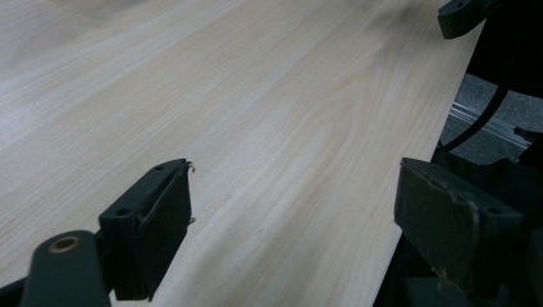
Q: In this picture, how far from the camera is pixel (397, 88) (centimeters)? No need to be exact.
A: 20 cm
Q: how far is it pixel (33, 204) to pixel (391, 13)
(in centimeters) No need to be exact.
A: 30 cm
Q: Is pixel (480, 247) farther from the camera than pixel (210, 70), or is it the other way around?
A: pixel (210, 70)
